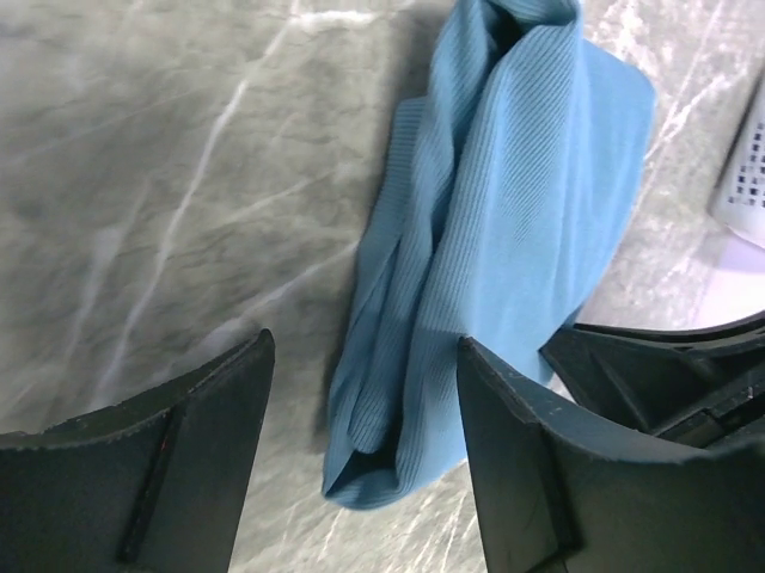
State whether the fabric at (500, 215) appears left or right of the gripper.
right
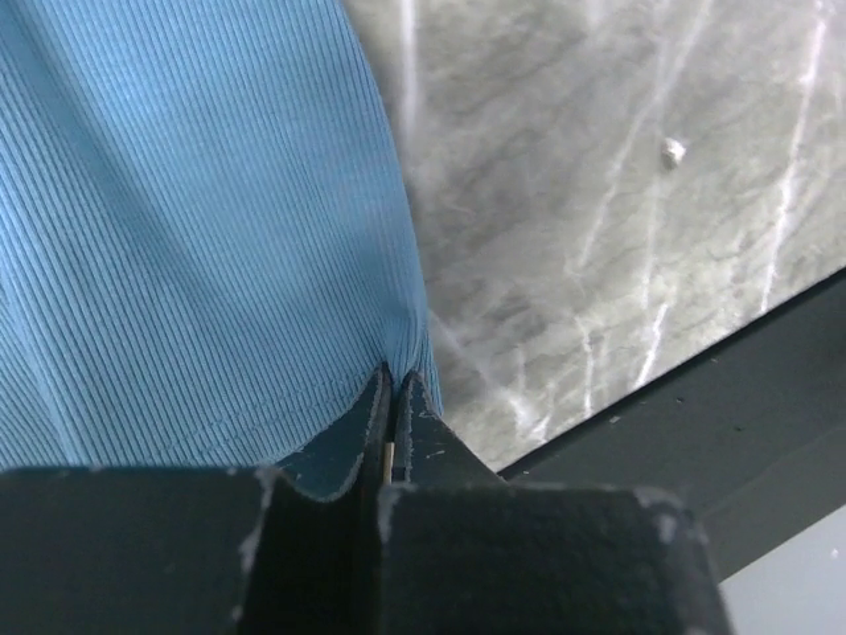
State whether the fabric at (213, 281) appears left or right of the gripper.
left
